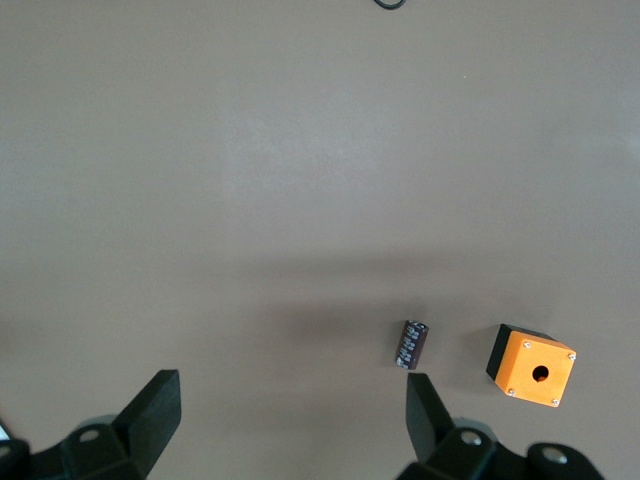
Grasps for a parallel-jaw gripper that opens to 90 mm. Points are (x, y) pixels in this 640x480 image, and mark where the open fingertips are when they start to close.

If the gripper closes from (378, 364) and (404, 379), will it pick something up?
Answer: No

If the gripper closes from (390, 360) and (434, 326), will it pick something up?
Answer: Yes

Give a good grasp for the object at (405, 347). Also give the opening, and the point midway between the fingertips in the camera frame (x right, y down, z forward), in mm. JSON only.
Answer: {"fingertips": [[393, 337], [426, 347]], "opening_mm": 49, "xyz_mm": [123, 140, 539]}

